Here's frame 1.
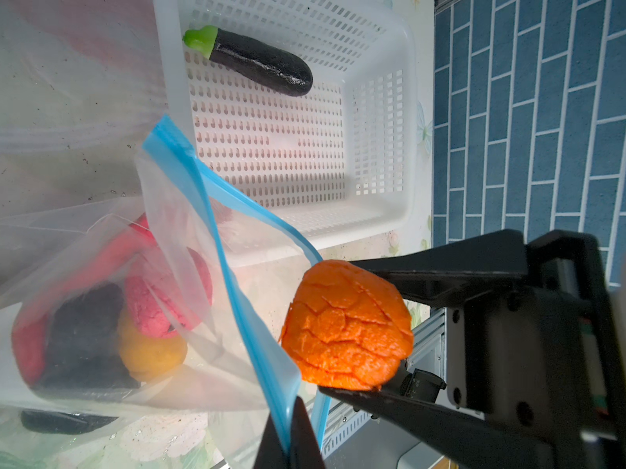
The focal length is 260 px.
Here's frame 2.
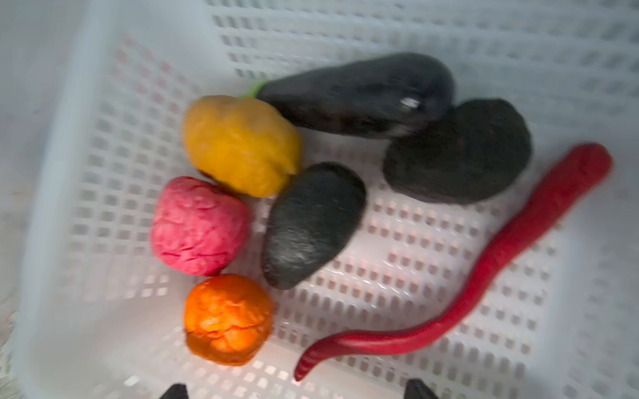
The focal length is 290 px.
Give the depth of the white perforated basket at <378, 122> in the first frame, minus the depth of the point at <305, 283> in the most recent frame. 218 mm
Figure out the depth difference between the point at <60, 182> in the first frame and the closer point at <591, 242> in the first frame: 116 mm
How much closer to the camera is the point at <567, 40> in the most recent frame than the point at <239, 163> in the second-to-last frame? 192 mm
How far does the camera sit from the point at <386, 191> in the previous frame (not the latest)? 452 mm
